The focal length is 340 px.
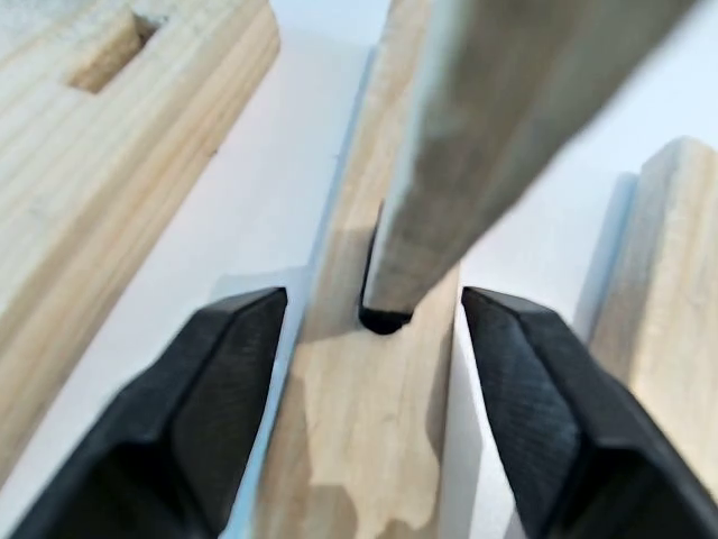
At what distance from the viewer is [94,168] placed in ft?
0.298

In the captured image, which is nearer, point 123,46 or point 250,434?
point 250,434

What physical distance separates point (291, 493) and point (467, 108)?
0.087m

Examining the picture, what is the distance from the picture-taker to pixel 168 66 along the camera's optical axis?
0.351ft

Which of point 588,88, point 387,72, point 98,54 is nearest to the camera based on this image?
point 588,88

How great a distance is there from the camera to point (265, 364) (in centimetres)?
8.8

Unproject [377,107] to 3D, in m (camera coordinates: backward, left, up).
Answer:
(-0.130, -0.005, 0.068)

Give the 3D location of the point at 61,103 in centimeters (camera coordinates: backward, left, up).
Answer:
(-9.8, 8.9, 5.3)

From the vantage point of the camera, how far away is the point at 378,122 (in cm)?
12.7

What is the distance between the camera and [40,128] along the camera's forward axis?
95 mm

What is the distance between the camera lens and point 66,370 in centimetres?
9.5

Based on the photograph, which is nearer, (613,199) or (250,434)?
(250,434)

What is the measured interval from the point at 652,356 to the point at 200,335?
11.7 centimetres

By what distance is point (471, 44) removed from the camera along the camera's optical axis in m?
0.032

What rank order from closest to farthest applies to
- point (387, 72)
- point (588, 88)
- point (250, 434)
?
point (588, 88) → point (250, 434) → point (387, 72)

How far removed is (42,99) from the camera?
0.099m

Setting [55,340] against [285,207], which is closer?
[55,340]

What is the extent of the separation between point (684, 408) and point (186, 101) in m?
0.170

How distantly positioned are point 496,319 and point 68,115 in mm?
131

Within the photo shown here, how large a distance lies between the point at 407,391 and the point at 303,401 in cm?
2.8

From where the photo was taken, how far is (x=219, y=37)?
0.115m

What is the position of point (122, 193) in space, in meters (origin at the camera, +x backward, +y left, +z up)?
(-0.096, 0.068, 0.026)

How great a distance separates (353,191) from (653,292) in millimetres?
99
